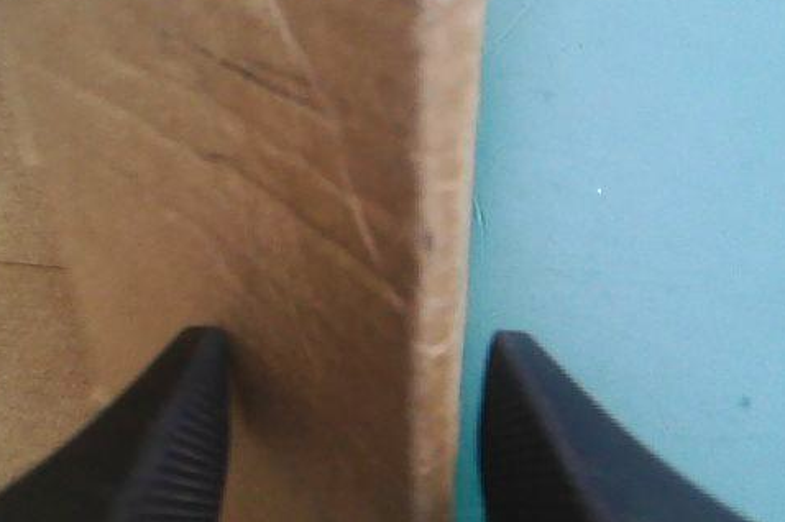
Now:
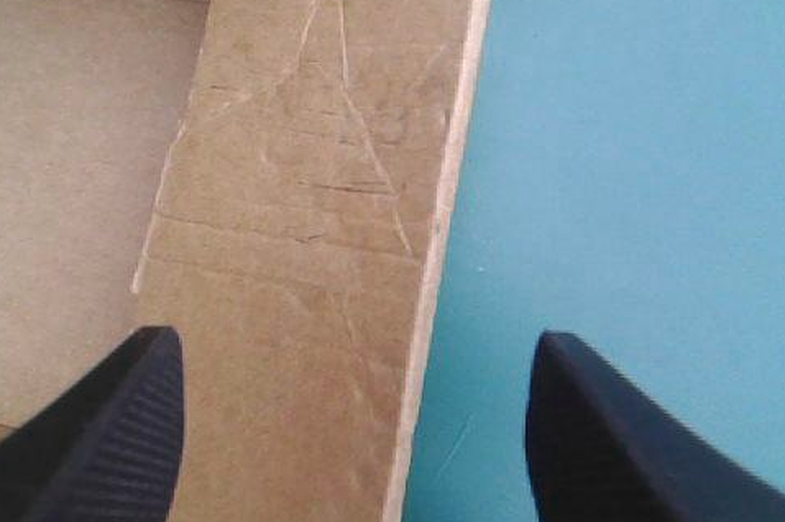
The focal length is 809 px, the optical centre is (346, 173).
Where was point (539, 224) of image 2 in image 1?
[686, 127]
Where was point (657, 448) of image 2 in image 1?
on the gripper
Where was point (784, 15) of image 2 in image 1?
out of view
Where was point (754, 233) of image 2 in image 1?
out of view
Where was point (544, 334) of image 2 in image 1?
on the gripper
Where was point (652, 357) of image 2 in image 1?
out of view
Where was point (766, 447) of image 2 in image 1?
out of view
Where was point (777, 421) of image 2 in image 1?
out of view
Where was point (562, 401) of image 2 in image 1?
on the gripper
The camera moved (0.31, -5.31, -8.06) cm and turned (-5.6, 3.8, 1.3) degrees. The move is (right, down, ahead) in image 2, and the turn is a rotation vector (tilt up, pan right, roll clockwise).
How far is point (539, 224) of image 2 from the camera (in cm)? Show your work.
Match in image 1: (686, 127)
Lens distortion: small
Corrected for the turn = (686, 127) rotated by (5.6, -3.8, -1.3) degrees = (626, 42)
Shift in y = 42 − 224 = -182 px
Pixels from centre = 42 − 173 = -131 px
Depth = (focal length × move down − pixels from centre × move ahead) ÷ shift = (809 × (-5.31) − (-131) × (-8.06)) ÷ (-182) = (-4295.79 − 1055.86) ÷ (-182) = -5351.65 ÷ (-182) = 29.4 cm
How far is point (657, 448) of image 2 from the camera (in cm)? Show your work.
Match in image 1: it moves with the camera, so can't triangulate
Depth ≈ 8.7 cm
